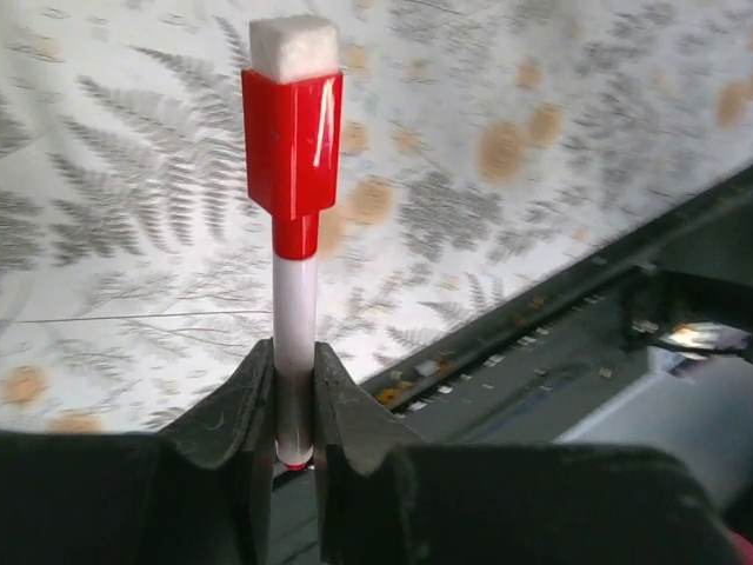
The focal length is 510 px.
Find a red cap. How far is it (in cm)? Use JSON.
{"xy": [290, 111], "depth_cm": 7.6}
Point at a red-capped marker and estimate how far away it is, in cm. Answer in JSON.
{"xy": [293, 79], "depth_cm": 7.4}
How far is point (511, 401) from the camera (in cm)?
41.3
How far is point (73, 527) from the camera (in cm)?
3.0
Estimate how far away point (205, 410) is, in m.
0.091
